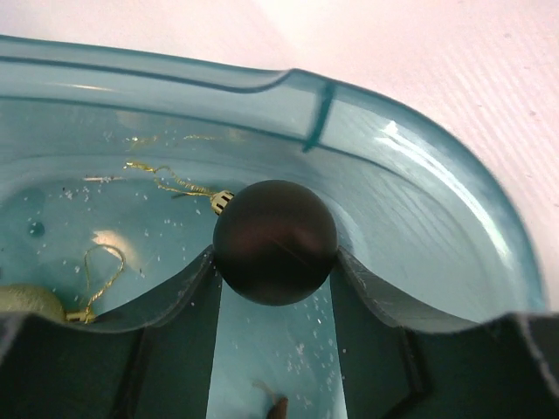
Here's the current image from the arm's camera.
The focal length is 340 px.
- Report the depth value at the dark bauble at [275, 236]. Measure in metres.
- 0.117m
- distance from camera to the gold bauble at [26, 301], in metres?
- 0.140m
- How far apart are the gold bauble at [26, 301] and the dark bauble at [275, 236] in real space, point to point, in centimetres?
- 11.0cm
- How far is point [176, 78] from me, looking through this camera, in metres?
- 0.081m
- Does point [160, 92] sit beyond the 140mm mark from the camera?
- Nope
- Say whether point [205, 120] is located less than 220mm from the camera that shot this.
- Yep
